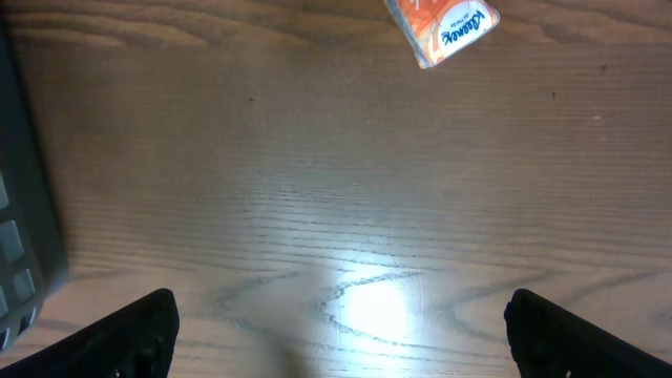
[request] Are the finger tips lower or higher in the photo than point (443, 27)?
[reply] Lower.
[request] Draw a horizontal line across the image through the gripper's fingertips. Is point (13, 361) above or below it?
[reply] Below.
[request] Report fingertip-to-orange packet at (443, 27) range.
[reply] 18.7 cm.
